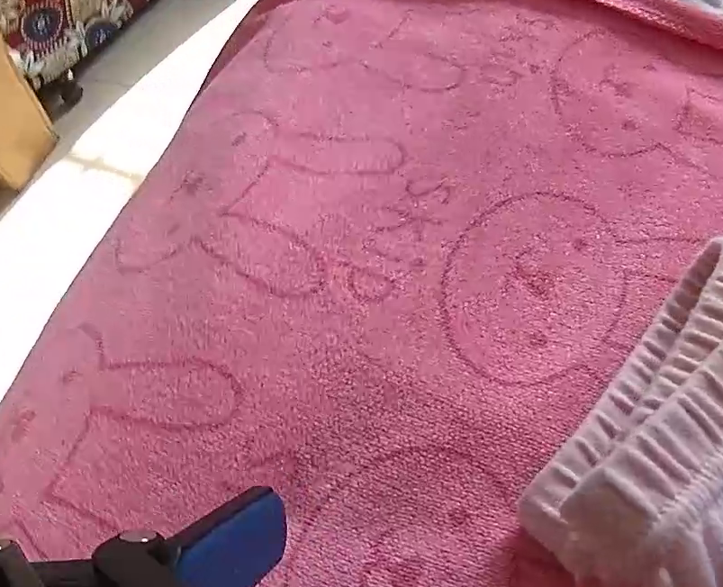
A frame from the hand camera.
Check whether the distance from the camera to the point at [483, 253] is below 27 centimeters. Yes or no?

Yes.

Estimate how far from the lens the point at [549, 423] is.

18.5 centimeters.

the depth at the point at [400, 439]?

18.3 centimeters.

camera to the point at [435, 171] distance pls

22.7 centimeters.

